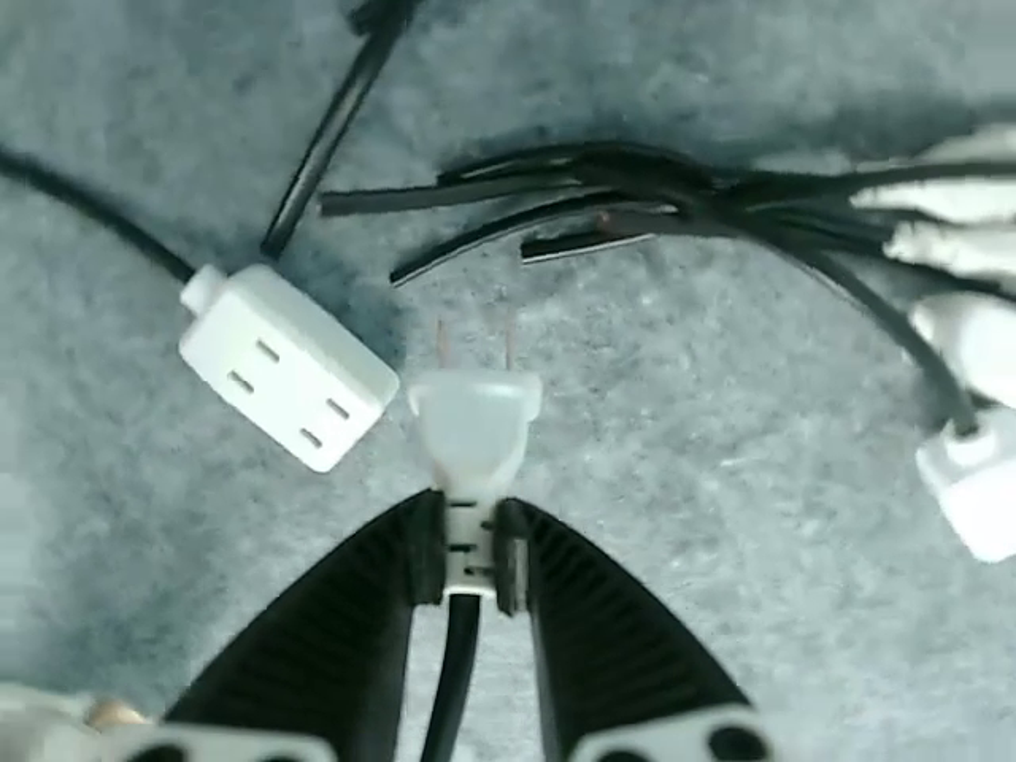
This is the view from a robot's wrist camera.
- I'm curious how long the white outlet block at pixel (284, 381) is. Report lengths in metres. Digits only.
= 0.057
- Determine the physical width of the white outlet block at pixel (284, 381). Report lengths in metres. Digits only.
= 0.033
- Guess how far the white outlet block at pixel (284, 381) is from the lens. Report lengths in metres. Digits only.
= 0.179
